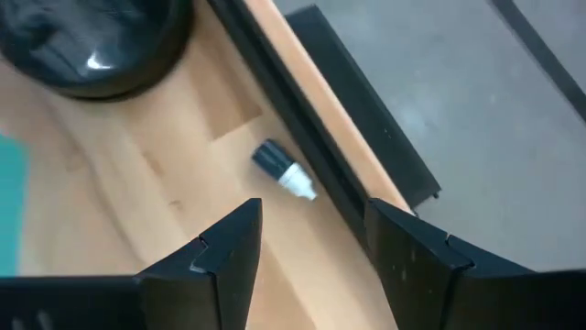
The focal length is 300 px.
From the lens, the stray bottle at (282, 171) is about 19.5 cm away.
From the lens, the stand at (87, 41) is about 18.7 cm away.
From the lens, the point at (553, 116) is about 118.2 cm away.
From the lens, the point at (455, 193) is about 111.8 cm away.
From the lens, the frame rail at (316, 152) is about 19.5 cm away.
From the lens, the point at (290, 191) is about 20.7 cm away.
